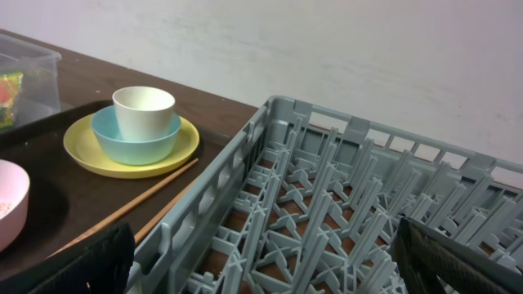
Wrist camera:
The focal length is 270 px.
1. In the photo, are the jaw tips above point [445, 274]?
Yes
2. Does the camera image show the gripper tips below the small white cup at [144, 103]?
Yes
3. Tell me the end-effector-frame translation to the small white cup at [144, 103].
Left: 6.4 inches, down: 1.1 inches, forward: 11.3 inches
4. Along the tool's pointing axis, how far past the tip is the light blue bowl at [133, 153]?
9.3 inches
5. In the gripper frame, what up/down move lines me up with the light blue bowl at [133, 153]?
Down: 3.2 inches
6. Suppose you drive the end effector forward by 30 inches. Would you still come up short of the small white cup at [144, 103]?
No
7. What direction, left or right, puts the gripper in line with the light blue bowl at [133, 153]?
Left
